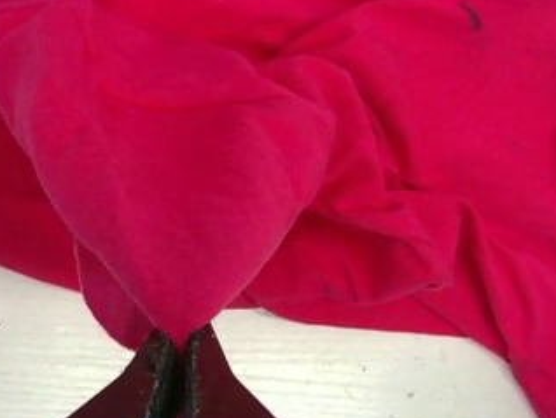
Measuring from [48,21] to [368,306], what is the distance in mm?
208

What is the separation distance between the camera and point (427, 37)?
1.177 feet

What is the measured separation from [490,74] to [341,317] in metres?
0.15

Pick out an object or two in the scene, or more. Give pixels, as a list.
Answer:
- cloth (170, 142)

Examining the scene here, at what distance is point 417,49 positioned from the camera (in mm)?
356

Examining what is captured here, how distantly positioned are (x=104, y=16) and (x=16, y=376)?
0.558ft

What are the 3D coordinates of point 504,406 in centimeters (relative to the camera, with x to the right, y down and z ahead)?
(13.0, 11.5, 39.9)

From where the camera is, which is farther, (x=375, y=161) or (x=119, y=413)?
(x=375, y=161)

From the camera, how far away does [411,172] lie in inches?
14.00

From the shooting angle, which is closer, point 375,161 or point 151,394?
point 151,394

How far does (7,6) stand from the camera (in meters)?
0.28

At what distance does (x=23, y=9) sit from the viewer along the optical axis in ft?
0.92

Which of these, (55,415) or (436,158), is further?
(436,158)

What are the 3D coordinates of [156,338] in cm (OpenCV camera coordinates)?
(-2.4, 2.5, 13.1)

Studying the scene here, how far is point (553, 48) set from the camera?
37.9 centimetres

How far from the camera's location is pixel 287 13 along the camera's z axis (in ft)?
1.11

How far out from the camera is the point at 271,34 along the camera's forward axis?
1.104 feet

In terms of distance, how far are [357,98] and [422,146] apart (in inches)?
1.81
